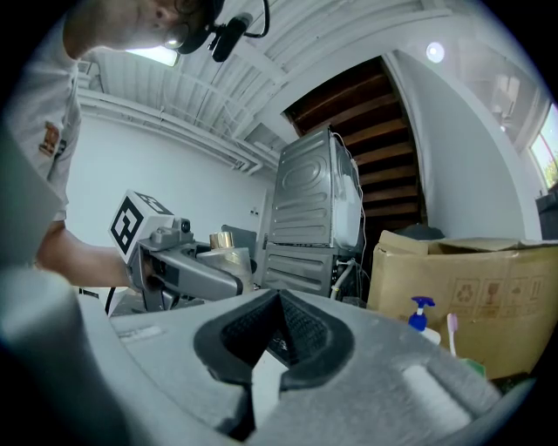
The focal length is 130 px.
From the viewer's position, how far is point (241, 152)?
2052mm

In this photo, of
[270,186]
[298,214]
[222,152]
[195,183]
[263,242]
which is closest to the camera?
[298,214]

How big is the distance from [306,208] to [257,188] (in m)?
2.147

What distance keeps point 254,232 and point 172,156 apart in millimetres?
1929

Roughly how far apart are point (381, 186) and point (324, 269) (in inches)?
69.08

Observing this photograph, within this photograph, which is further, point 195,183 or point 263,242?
point 263,242

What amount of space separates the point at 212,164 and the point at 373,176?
101.43 inches

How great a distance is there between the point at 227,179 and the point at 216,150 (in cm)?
55.6

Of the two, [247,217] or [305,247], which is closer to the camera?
[305,247]

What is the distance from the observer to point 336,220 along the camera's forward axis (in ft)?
2.119

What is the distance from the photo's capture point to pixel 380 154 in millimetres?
1258

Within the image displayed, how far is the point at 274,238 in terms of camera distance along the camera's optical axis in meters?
0.909

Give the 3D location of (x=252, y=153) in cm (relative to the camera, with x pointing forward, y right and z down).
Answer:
(219.2, -50.0, -123.4)

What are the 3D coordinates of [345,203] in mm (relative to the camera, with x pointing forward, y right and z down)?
(672, 358, -102)

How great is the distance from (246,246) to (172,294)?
7.074 ft

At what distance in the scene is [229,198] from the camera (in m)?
2.271

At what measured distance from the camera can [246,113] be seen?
58.57 inches

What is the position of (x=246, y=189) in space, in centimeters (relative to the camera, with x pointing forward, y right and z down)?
(252.7, -67.1, -64.8)

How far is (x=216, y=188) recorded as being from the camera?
2119mm

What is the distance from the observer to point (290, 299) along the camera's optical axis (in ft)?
0.303

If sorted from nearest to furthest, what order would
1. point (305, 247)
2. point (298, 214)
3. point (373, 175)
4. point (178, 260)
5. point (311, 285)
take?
point (178, 260)
point (311, 285)
point (305, 247)
point (298, 214)
point (373, 175)

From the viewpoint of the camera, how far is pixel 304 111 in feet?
4.437

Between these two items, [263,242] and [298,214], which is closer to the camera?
[298,214]
